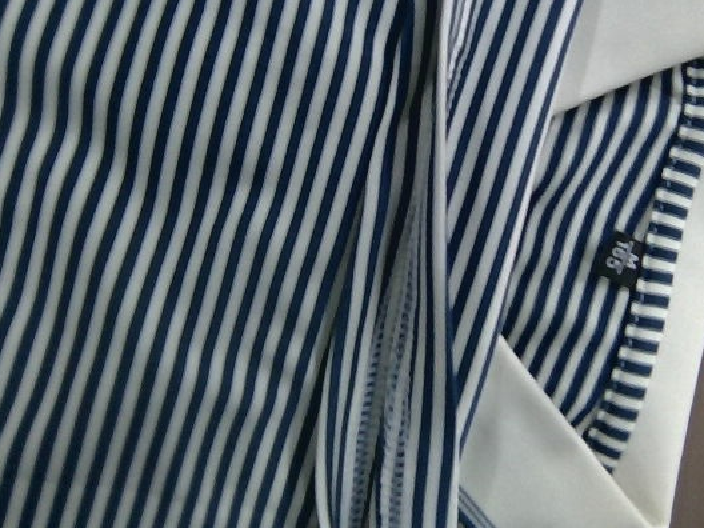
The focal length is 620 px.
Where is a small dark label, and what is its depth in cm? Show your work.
Position in the image: (620, 254)
Edges: (613, 279), (627, 235)
Size in pixels = sqrt((627 - 613)^2 + (279 - 235)^2) = 46 px
Actual size ≈ 1.4 cm
Depth = focal length * actual size / size in pixels = 620 * 1.4 / 46 = 18.9 cm
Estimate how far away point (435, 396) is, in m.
0.158
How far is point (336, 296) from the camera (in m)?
0.164
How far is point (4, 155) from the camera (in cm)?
14.8
